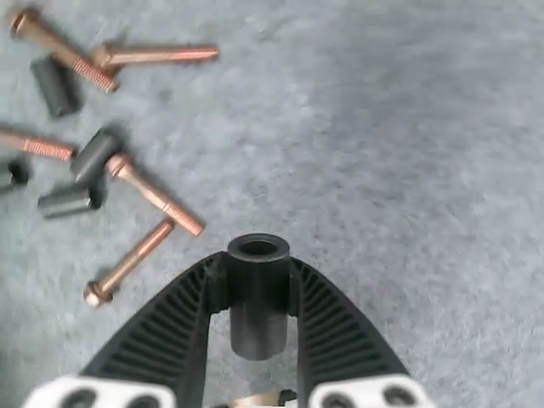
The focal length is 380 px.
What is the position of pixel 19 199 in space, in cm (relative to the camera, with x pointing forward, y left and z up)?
(26.5, 18.0, 0.3)

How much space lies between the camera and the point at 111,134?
0.25m

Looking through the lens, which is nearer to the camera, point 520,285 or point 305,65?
point 305,65

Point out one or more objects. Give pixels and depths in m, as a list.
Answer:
- black sleeve [257,319]: 0.125 m

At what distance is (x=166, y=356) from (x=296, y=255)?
189 mm

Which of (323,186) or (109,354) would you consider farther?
(323,186)

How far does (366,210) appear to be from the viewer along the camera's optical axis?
268mm

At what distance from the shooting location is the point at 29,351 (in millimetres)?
279

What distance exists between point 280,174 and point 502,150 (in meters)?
0.15

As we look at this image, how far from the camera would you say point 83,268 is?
272mm

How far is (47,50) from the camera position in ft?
0.83

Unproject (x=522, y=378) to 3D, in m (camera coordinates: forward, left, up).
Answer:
(0.282, -0.179, -0.129)

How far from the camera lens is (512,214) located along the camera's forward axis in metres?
0.27

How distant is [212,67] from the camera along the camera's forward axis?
0.833 ft

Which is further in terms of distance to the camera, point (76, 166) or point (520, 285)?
point (520, 285)

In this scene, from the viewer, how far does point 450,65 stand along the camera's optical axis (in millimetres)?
255

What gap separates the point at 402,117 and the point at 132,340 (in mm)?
225

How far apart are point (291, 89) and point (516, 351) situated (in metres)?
0.25
